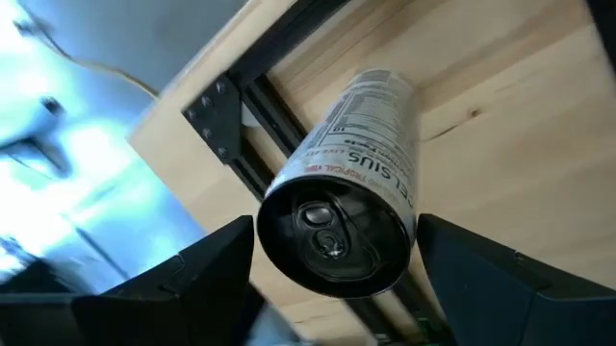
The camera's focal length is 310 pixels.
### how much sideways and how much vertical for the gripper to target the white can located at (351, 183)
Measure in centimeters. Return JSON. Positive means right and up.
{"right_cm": 0.2, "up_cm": 2.2}

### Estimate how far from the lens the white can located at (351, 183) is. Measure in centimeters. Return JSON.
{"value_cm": 9.1}

